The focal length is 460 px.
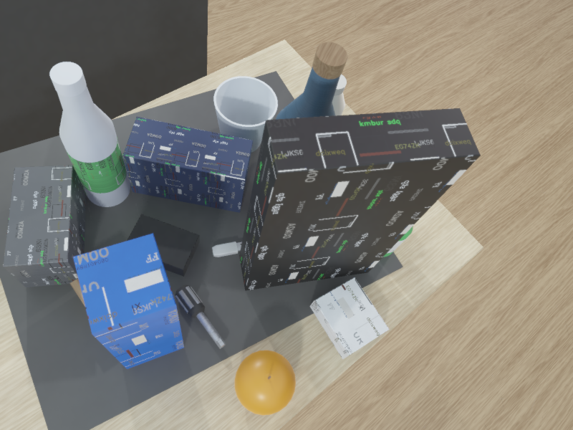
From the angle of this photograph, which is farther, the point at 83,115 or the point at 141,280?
the point at 83,115

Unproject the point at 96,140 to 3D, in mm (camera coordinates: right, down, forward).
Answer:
(-215, -85, 520)

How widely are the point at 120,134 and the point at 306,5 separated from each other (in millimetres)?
1619

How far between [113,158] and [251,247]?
0.205 metres

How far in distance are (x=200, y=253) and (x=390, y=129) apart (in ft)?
1.136

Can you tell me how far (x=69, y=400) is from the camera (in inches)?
21.01

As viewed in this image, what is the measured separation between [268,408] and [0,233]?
0.415m

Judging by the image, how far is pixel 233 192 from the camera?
624 millimetres

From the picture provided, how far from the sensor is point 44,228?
539mm

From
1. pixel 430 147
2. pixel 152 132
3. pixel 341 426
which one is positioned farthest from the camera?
pixel 341 426

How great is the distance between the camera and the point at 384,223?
0.498 meters

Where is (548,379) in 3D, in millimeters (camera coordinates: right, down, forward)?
(833, 523, 1466)

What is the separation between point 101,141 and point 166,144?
9.0 centimetres

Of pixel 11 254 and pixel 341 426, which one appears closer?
pixel 11 254

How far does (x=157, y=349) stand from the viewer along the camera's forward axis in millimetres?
529

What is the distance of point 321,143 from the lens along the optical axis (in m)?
0.373

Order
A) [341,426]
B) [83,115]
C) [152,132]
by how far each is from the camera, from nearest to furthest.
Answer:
[83,115] → [152,132] → [341,426]

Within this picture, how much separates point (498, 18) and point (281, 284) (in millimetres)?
2176

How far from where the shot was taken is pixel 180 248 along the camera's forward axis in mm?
609

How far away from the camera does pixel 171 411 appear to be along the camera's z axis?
0.547m

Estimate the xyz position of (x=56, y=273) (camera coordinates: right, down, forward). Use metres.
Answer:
(-0.276, 0.070, 0.553)

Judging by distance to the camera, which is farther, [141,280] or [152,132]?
[152,132]

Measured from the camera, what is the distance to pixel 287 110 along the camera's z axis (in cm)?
50.5
